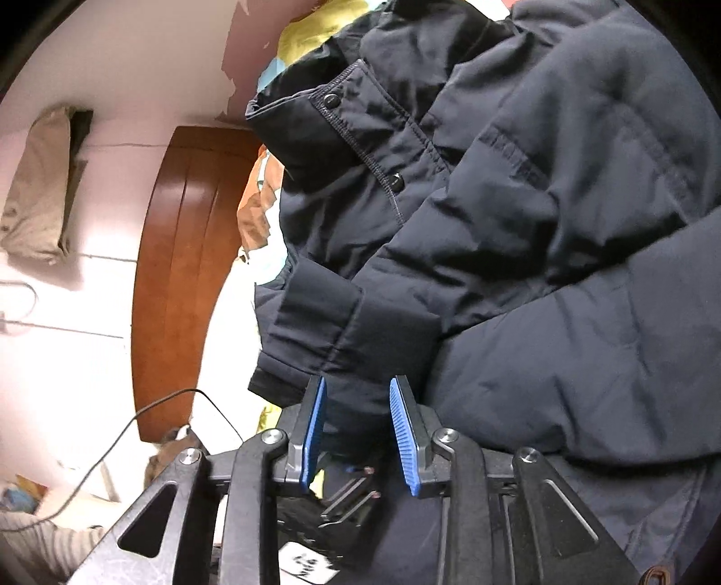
Q: Can you tell me whether the spot at pixel (406, 238) or the dark navy puffer jacket at (563, 225) is closer to the camera?
A: Pretty sure it's the dark navy puffer jacket at (563, 225).
Q: The spot at pixel (534, 299) closer than 20cm to the lens? Yes or no?
A: yes
Q: What's the depth to the spot at pixel (418, 479)?
A: 6.6cm, roughly.
Q: Does the wooden headboard at (180, 270) lie farther from the camera than the spot at pixel (449, 349)? Yes or no?
A: yes
Q: what is distance of the spot at pixel (417, 77) to the camera
A: I'd say 13.8cm.
